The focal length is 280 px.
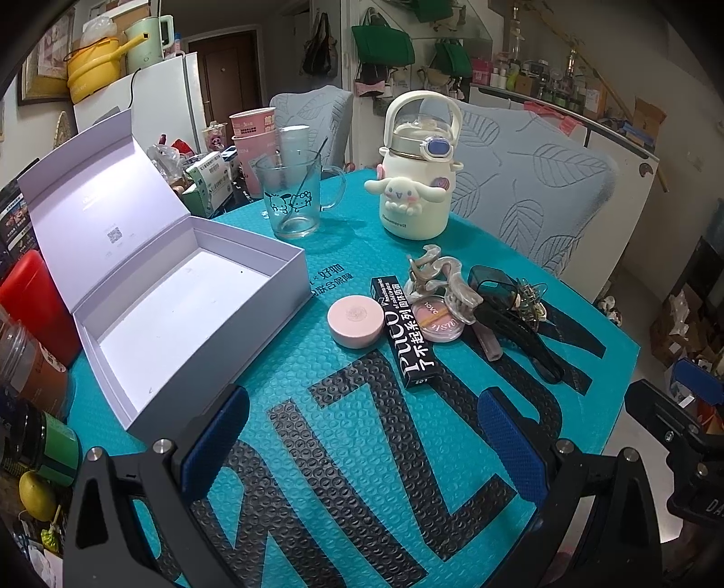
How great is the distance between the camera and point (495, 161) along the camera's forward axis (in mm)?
430

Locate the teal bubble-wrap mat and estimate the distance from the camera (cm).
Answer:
[362,452], 18.0 cm

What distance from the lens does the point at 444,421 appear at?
195mm

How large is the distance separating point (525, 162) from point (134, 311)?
65.7 centimetres

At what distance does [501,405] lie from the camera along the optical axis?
0.09 m

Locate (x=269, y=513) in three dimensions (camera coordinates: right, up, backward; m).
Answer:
(-0.063, -0.144, -0.145)

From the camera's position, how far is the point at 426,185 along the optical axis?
0.956 feet

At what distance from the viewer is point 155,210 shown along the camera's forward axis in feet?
0.96

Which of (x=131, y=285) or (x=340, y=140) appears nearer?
(x=131, y=285)

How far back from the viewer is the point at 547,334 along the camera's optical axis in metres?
0.25

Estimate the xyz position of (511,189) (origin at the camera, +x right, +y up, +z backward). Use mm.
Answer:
(271, 210, -414)

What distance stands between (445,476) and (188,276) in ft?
1.20

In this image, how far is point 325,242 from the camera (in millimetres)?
362

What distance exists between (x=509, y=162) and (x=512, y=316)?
1.136ft

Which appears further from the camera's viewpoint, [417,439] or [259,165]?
[259,165]

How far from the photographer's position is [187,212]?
32.4 centimetres

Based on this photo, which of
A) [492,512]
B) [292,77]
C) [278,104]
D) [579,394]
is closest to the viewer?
[492,512]

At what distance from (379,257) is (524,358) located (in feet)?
0.67
